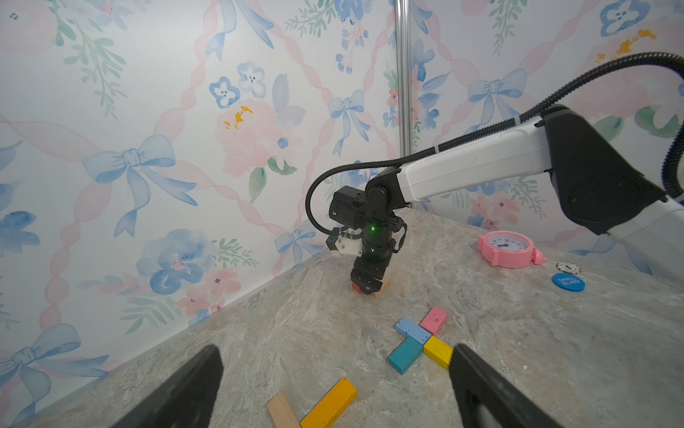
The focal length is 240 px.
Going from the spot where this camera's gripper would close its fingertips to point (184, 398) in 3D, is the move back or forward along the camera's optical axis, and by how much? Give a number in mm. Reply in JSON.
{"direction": "back", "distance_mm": 24}

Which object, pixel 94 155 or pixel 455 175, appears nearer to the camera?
pixel 455 175

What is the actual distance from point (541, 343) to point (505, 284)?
140 mm

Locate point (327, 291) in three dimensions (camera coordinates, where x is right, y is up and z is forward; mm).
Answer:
(-25, -172, 600)

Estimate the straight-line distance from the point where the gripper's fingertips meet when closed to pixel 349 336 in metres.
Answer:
0.418

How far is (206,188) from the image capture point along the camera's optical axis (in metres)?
0.561

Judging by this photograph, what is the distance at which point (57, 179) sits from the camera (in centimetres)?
41.5

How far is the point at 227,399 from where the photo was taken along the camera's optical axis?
1.331 ft

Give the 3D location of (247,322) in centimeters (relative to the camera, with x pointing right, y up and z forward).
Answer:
(-20.8, -22.5, 55.2)

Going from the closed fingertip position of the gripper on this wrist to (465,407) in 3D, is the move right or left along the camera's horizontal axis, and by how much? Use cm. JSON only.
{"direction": "right", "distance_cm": 4.5}

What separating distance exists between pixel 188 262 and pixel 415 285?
0.542 metres

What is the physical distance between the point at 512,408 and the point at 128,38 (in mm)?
661

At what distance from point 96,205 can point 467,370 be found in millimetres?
627

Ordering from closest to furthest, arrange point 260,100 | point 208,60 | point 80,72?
point 80,72
point 208,60
point 260,100

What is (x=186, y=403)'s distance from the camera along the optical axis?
73 millimetres

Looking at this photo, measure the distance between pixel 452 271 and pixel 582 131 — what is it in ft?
1.345

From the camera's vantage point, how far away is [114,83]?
0.433 m

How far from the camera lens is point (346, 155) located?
78.9 centimetres

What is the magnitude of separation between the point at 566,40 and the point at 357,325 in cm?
71.9

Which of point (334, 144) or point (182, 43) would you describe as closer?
point (182, 43)

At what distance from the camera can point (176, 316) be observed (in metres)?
0.570

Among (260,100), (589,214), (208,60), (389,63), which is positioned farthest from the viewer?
(389,63)

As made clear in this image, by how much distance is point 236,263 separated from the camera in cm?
63.3

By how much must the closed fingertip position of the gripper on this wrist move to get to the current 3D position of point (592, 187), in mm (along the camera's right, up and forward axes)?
(268, 81, 156)

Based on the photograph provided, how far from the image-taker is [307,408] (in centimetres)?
37.5

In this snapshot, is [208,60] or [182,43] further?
[208,60]

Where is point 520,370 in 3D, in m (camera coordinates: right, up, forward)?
(0.287, -0.223, 0.374)
